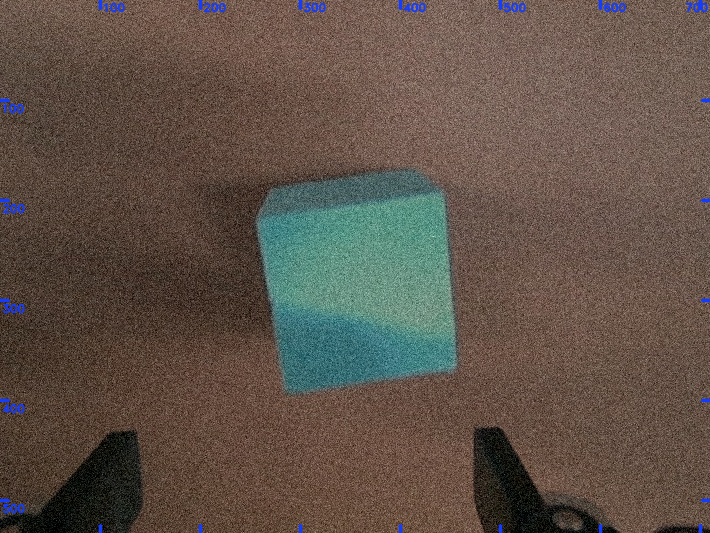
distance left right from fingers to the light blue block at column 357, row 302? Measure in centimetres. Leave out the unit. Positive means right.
1.5
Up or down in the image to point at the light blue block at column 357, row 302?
up
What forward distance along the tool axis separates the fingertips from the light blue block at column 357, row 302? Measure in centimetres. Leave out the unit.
1.5
